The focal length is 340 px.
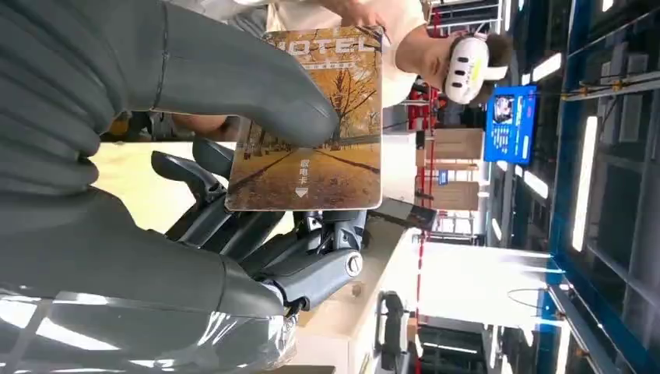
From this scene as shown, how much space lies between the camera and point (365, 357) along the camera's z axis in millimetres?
775

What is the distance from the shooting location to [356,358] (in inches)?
27.80

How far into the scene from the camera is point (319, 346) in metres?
0.702

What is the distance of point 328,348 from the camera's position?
69.7 cm

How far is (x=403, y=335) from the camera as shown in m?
0.933

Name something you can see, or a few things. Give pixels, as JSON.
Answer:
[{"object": "card", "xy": [342, 171]}]

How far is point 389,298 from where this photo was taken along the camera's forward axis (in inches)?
37.32
